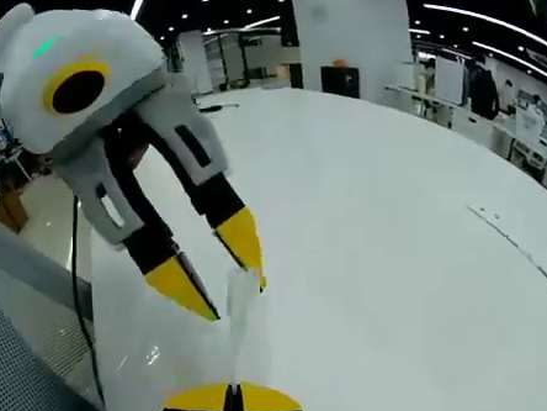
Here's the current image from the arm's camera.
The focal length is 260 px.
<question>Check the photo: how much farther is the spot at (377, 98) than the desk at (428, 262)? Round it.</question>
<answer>198 cm.</answer>
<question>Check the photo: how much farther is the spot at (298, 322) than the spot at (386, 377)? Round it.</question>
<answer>5 cm.</answer>
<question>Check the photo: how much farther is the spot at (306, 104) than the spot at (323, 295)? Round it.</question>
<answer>82 cm.</answer>
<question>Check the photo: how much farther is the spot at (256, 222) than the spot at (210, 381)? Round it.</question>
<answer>18 cm.</answer>
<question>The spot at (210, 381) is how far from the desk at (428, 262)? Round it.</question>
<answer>27 cm.</answer>
